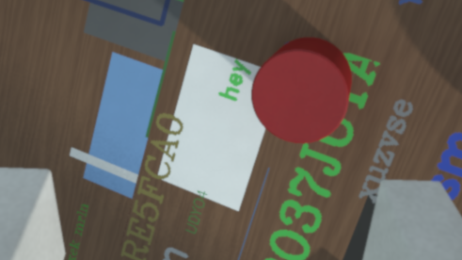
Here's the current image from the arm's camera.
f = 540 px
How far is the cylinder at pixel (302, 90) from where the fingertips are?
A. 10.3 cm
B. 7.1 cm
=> A
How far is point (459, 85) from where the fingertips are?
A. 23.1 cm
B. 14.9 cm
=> B
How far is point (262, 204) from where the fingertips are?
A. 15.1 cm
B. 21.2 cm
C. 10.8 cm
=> A
